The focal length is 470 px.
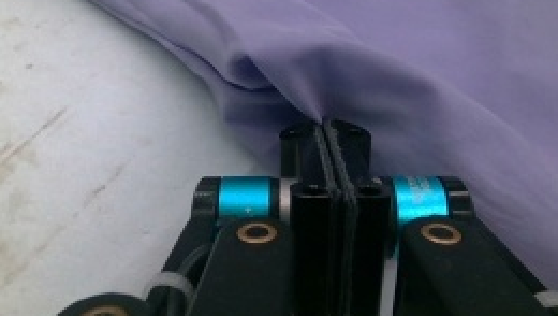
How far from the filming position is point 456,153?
100 millimetres

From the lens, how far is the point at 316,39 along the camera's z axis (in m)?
0.100

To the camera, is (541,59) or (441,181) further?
(541,59)

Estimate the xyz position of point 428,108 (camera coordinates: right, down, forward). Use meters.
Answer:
(0.032, -0.011, 0.100)

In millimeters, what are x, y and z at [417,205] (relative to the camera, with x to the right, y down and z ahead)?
(25, 8, 83)

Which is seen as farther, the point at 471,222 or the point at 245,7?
the point at 245,7

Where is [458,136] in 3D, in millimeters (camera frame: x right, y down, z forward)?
(39, -5, 100)

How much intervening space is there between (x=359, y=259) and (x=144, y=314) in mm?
35

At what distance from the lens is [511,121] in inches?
4.60

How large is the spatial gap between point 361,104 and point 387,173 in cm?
1.6

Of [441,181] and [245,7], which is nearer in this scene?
[441,181]

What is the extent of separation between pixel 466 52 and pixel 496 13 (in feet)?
0.074

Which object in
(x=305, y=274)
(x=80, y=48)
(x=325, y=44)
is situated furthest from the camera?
(x=80, y=48)

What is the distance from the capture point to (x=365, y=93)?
101 mm

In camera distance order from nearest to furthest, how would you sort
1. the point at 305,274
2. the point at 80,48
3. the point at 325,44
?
the point at 305,274, the point at 325,44, the point at 80,48

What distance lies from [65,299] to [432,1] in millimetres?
129

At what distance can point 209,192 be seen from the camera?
0.084 m

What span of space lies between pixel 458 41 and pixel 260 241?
0.095m

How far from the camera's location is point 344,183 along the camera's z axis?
3.18 inches

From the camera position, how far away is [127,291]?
0.099 meters

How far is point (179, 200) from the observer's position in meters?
0.110

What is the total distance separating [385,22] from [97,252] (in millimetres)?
98

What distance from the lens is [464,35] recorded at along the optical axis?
135 mm
